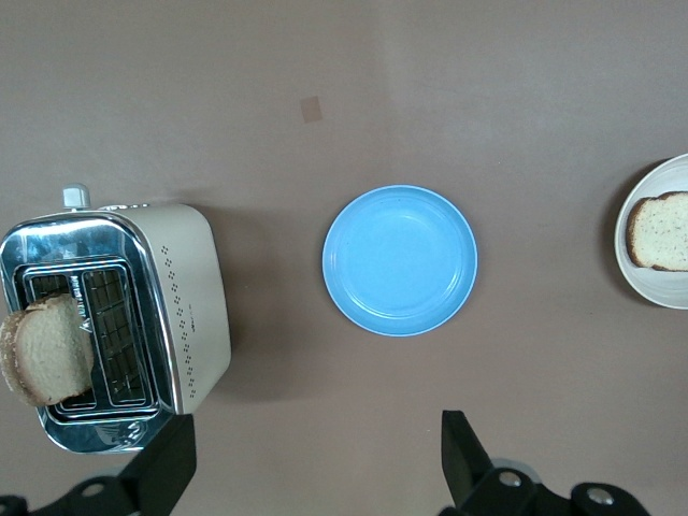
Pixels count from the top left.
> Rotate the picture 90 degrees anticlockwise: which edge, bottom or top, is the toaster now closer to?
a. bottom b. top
a. bottom
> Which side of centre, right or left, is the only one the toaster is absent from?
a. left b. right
b. right
